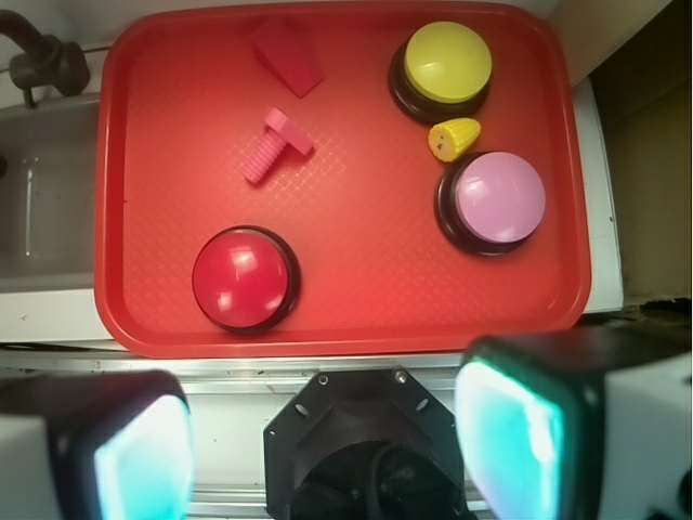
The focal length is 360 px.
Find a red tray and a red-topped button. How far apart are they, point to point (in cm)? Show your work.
Red tray: pixel (356, 293), depth ≈ 29.4 cm
Red-topped button: pixel (246, 276), depth ≈ 25.7 cm
Gap in the image plane ≈ 8.3 cm
Depth gap = 29.4 - 25.7 = 3.7 cm
Distance = sqrt(gap in the image plane^2 + depth gap^2) = sqrt(8.3^2 + 3.7^2) = 9.1 cm
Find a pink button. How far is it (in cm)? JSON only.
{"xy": [496, 199], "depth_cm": 27.1}
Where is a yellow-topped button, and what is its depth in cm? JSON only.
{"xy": [445, 67], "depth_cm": 27.8}
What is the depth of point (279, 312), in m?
0.271
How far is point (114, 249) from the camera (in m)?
0.286
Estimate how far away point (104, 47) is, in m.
0.304
